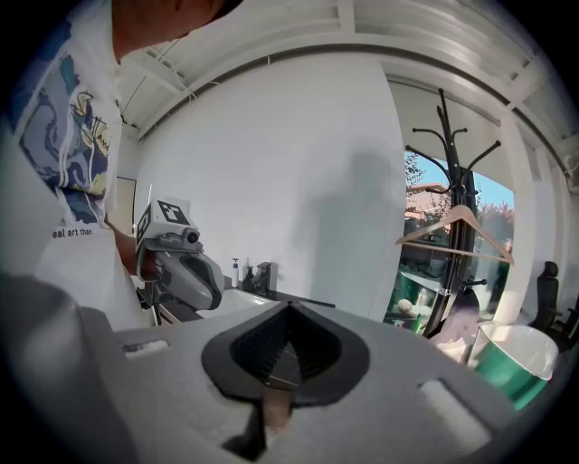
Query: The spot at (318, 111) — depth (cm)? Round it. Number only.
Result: 68
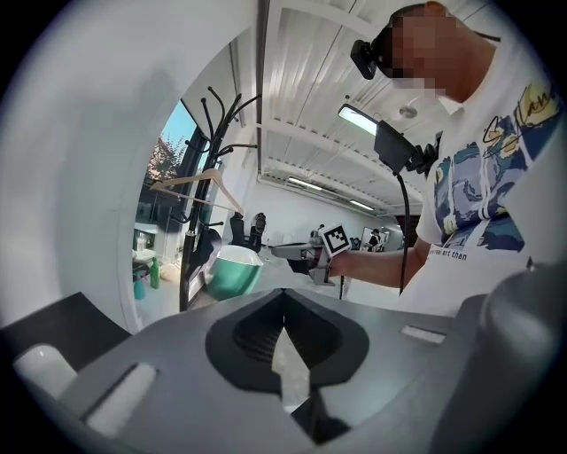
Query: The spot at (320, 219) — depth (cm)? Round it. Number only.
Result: 455
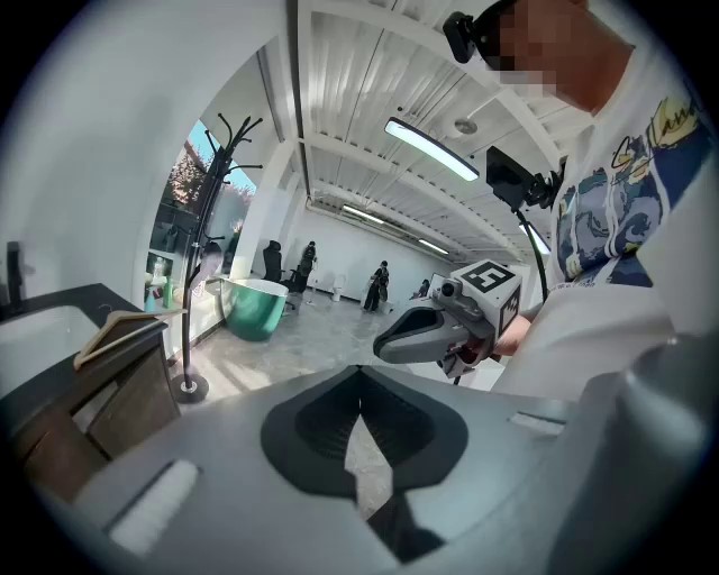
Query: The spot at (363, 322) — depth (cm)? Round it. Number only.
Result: 355
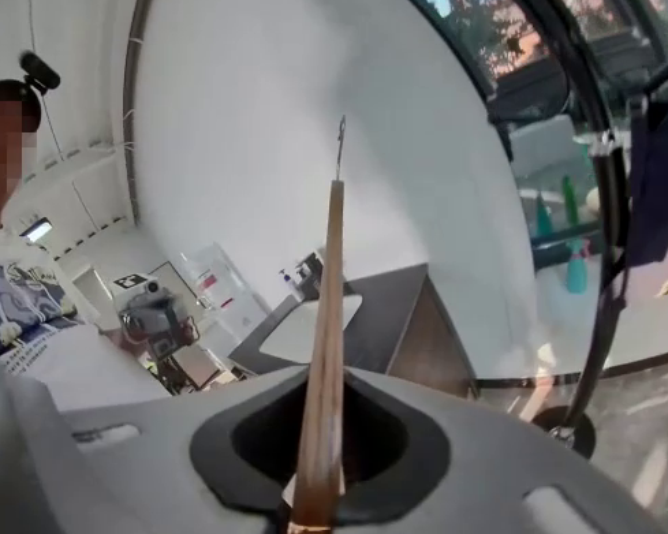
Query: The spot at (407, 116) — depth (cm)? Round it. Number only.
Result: 42
